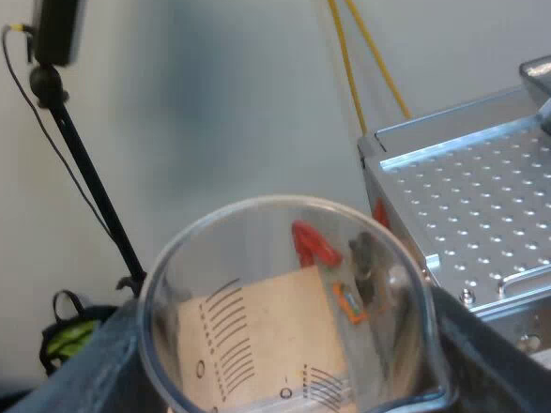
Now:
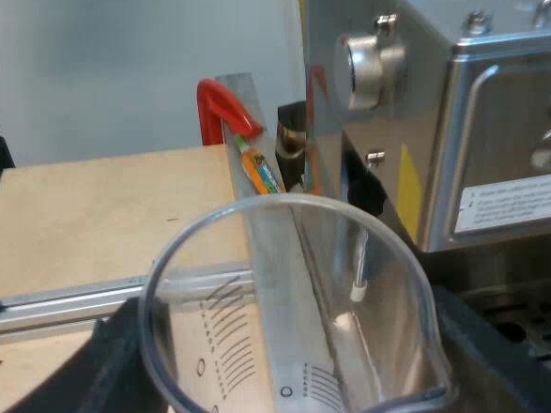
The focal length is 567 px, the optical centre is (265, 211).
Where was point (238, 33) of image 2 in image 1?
[308, 144]
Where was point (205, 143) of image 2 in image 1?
[302, 265]
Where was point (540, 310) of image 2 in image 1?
out of view
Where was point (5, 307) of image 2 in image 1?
out of view
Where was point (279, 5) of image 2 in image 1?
[339, 117]
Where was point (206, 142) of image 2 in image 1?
[302, 264]
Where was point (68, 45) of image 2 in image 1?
[174, 179]
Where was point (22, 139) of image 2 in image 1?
[146, 255]
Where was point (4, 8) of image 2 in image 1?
[123, 162]
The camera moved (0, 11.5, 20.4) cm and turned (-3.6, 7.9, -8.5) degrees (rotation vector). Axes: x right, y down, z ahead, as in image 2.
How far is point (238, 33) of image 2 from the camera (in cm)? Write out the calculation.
In image 1: (308, 144)
Lens distortion: small
With the camera's turn undone = (308, 144) rotated by (3.6, -7.9, 8.5) degrees = (242, 109)
Parallax in y = 109 − 33 = 76 px
Pixels from centre = 109 − 211 = -102 px
Depth = (focal length × move down − pixels from centre × move ahead) / parallax = (567 × 11.5 − (-102) × 20.4) / 76 = (6520.5 − (-2080.8)) / 76 = 8601.3 / 76 = 113.2 cm
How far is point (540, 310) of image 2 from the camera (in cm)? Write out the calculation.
In image 1: out of view, so can't triangulate
Depth by eye ≈ 43.5 cm
